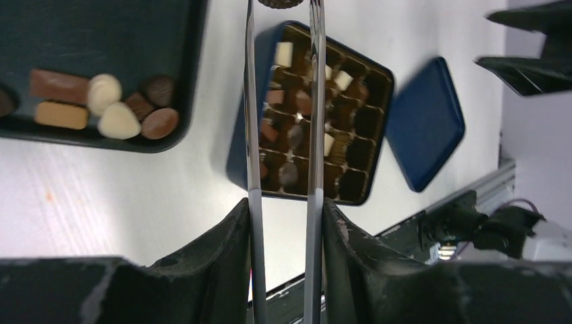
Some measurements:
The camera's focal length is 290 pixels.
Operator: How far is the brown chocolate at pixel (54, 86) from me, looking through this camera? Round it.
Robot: 23 cm
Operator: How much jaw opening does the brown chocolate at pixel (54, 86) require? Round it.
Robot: 2 cm
